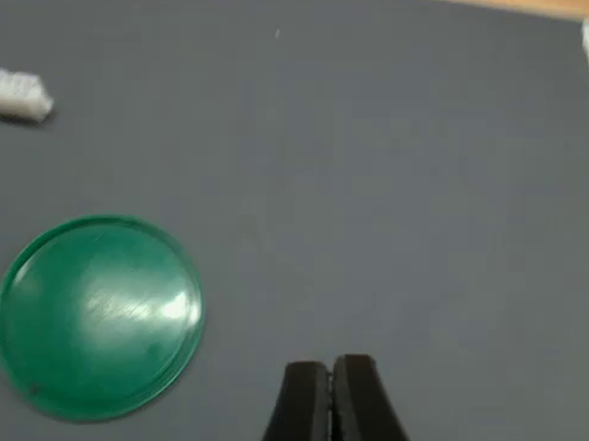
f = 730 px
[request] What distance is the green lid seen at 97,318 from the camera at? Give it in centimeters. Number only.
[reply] 32
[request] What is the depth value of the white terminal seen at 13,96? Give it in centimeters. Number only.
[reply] 33
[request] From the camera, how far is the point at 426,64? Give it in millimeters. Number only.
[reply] 368
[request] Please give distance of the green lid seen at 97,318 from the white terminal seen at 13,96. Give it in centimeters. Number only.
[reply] 11
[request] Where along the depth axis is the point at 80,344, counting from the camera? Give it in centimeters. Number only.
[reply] 32
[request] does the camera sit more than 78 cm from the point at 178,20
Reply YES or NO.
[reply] NO
